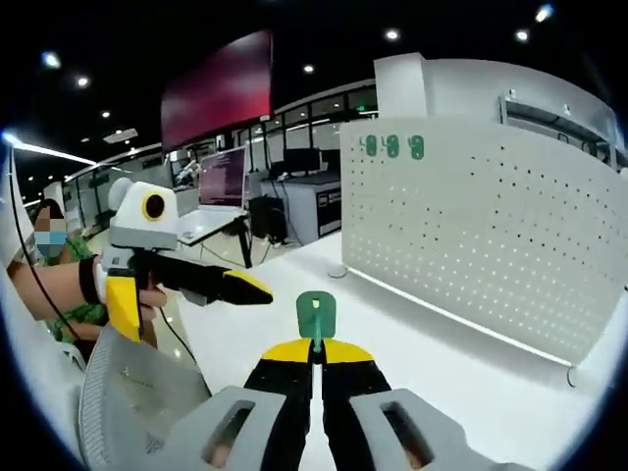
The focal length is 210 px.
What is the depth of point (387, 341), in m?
0.323
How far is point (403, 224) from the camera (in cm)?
38.8
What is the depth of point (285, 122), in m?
4.656
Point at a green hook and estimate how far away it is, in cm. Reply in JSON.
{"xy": [316, 314], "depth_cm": 12.6}
